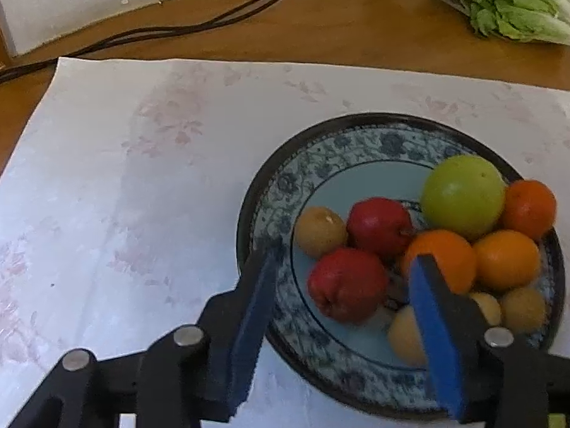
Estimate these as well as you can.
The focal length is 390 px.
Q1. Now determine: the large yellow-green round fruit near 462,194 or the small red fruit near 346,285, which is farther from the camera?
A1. the large yellow-green round fruit

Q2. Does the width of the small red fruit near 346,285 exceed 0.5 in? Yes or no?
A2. yes

